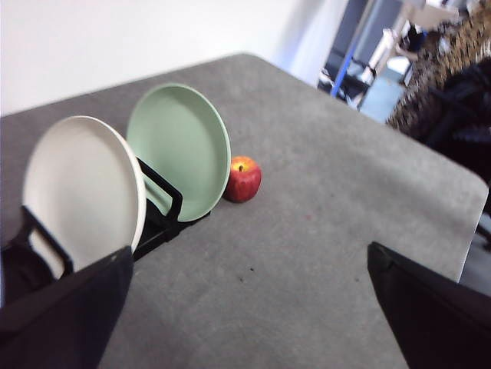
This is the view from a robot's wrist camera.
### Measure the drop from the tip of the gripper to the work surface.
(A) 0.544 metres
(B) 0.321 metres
(B)

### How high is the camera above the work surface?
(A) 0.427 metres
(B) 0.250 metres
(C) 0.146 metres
(A)

